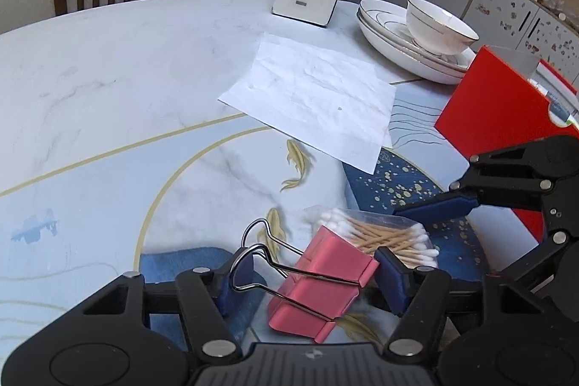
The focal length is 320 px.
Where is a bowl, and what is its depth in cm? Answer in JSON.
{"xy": [423, 35], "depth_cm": 37.8}
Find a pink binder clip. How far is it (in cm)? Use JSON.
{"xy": [323, 284], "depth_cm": 14.0}
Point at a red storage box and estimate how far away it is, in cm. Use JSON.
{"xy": [500, 112], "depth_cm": 26.7}
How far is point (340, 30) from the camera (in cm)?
45.2
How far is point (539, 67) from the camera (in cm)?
41.8
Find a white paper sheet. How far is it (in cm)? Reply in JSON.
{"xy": [317, 99], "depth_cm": 29.5}
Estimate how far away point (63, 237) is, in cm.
14.3
